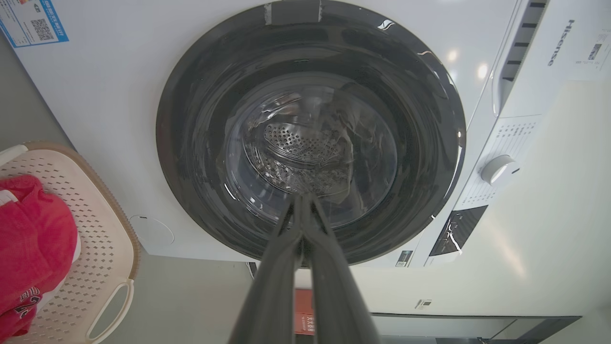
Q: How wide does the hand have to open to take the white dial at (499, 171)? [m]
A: 0.054 m wide.
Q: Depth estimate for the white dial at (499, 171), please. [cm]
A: Approximately 38.7 cm.
